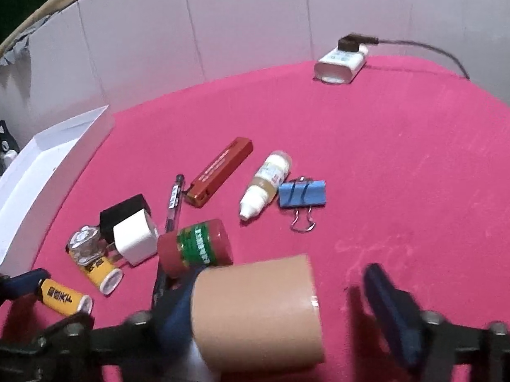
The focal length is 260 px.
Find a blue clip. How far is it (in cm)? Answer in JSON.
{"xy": [303, 193], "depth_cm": 17.1}
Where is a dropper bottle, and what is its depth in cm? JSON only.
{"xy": [265, 183], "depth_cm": 17.6}
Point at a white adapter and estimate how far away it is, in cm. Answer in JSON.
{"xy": [339, 63], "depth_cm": 30.9}
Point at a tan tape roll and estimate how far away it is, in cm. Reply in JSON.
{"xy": [259, 315], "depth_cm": 8.4}
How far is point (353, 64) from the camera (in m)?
0.313
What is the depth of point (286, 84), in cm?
33.8
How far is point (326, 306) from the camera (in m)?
0.128
